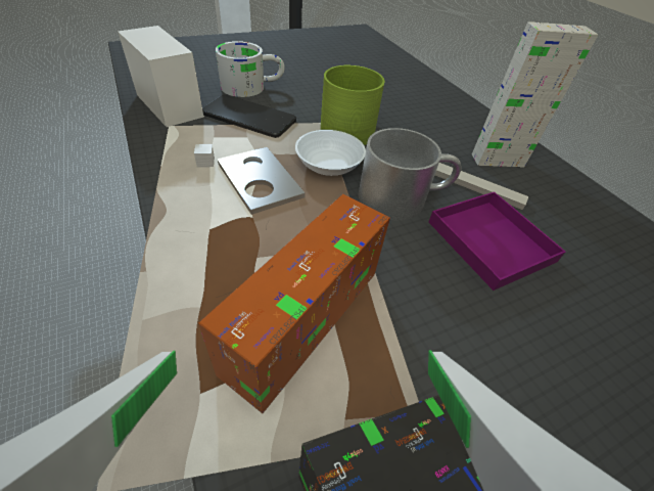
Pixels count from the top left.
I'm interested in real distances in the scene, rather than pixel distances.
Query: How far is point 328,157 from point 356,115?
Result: Around 0.071 m.
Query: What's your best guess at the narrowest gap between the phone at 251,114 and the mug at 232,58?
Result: Around 0.014 m.
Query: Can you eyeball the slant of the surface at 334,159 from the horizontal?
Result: Around 1 degree.
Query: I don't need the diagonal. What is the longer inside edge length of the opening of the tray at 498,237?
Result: Around 0.111 m.
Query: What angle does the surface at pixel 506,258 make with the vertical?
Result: Around 90 degrees.
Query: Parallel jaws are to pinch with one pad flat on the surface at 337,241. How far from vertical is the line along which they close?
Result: Around 0 degrees.
